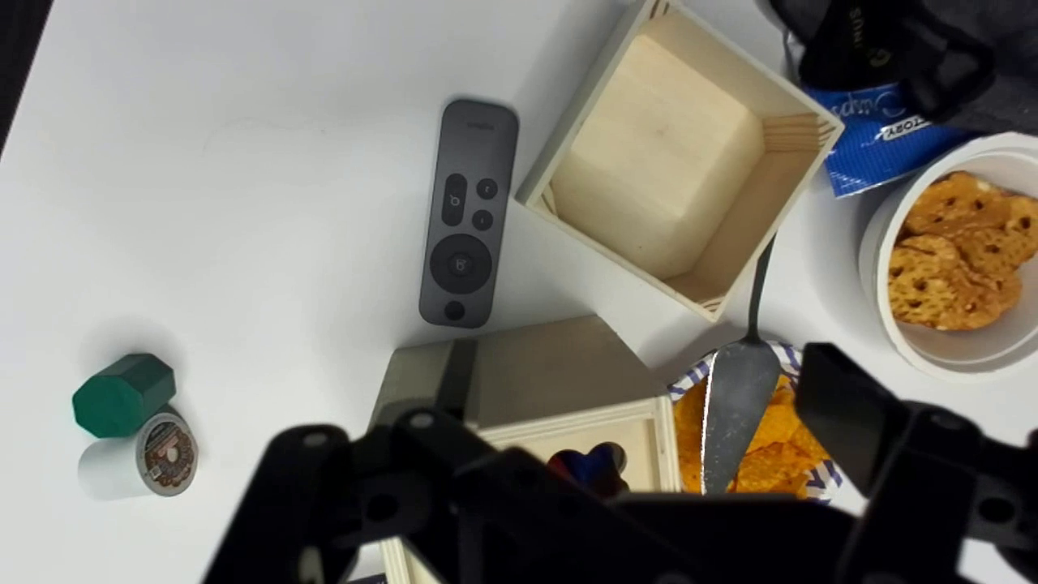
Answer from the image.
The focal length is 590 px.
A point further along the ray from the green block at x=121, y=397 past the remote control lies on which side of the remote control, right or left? right
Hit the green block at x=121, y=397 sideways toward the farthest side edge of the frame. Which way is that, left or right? right
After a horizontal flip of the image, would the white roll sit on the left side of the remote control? no
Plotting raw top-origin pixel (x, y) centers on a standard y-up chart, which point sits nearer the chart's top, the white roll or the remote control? the white roll
